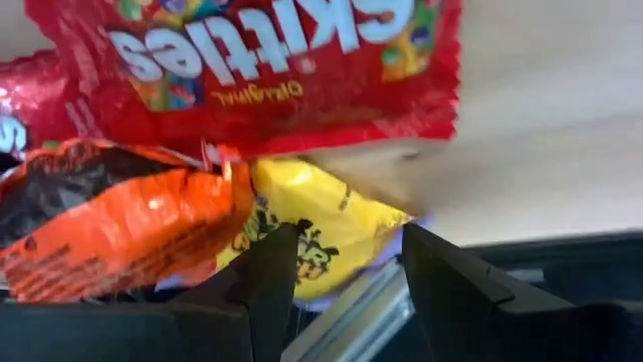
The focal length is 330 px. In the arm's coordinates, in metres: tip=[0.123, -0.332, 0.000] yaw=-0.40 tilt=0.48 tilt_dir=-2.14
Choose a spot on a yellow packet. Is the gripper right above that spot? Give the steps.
Yellow packet: at (312, 226)
Spot straight below the gripper: (353, 237)
Offset right in the image ≈ -0.014 m
Offset up in the image ≈ 0.005 m
Image right, in the arm's axes = (cos(yaw), sin(yaw)) = (cos(-0.40), sin(-0.40)) = (0.921, -0.389)
Image up, in the arm's axes = (-sin(yaw), cos(yaw)) = (0.389, 0.921)
Move = offset right · image right + offset up · image up = -0.014 · (0.921, -0.389) + 0.005 · (0.389, 0.921) = (-0.011, 0.010) m
New position = tip + move = (0.123, -0.332) + (-0.011, 0.010) = (0.112, -0.322) m
Length of the move = √((-0.011)² + 0.010²) = 0.015 m
Lined up (within 0.02 m)? 0.015 < 0.02, so yes
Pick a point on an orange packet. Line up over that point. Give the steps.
Orange packet: at (122, 226)
Spot straight below the gripper: (353, 237)
Offset right in the image ≈ -0.052 m
Offset up in the image ≈ 0.036 m
Image right, in the arm's axes = (cos(yaw), sin(yaw)) = (cos(-0.40), sin(-0.40)) = (0.921, -0.389)
Image up, in the arm's axes = (-sin(yaw), cos(yaw)) = (0.389, 0.921)
Move = offset right · image right + offset up · image up = -0.052 · (0.921, -0.389) + 0.036 · (0.389, 0.921) = (-0.034, 0.053) m
New position = tip + move = (0.123, -0.332) + (-0.034, 0.053) = (0.089, -0.279) m
Length of the move = √((-0.034)² + 0.053²) = 0.063 m
Lined up to begin with (within 0.02 m)? 0.063 ≥ 0.02, so no
